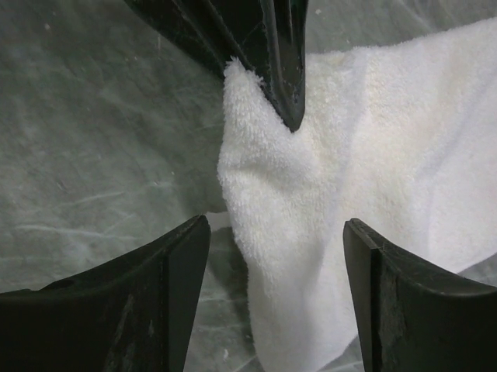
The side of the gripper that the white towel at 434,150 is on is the right.
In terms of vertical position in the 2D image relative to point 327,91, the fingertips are further down.
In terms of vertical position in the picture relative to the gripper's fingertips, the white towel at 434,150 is further up.
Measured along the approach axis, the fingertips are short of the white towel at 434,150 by 70 mm.
